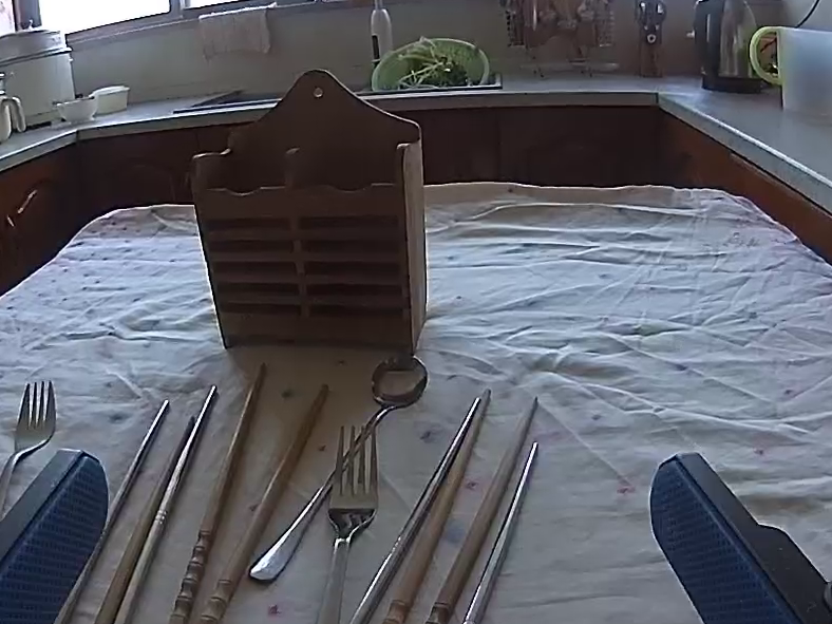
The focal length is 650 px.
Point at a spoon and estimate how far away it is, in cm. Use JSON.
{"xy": [289, 545], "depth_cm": 27.3}
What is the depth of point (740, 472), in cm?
27.6
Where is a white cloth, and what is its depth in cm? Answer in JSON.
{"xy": [681, 345], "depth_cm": 40.0}
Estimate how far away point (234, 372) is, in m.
0.425
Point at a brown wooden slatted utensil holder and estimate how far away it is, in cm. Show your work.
Position in the image: (314, 240)
Opposite edges: (305, 74), (312, 344)
Apparent size = sqrt((312 - 305)**2 + (344 - 74)**2) = 270 px
True size ~ 19.2 cm
Depth = focal length * true size / apparent size = 650 * 19.2 / 270 = 46.2 cm
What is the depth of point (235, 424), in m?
0.367
